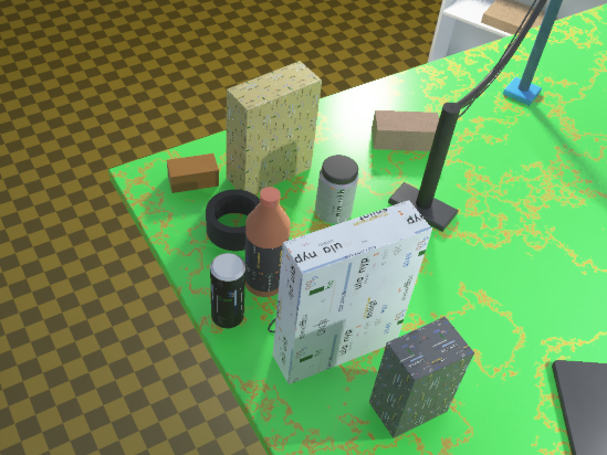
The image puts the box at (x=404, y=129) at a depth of 1.5 m.
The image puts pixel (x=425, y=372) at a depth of 1.0 m.
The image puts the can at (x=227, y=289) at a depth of 1.1 m.
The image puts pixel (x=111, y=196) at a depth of 2.6 m.
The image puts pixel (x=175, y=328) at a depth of 2.2 m.
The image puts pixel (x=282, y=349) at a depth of 1.1 m.
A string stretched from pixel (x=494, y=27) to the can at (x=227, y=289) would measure 1.7 m.
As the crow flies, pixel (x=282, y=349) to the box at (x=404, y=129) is 0.6 m.
